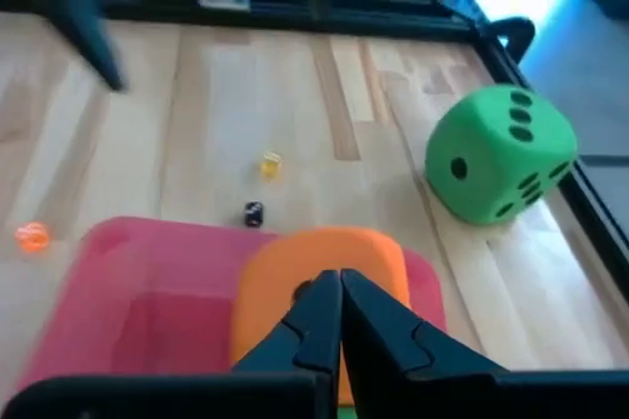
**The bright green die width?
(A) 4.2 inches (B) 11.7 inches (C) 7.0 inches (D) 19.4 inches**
A

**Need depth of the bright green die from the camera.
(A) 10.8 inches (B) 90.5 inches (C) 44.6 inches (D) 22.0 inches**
A

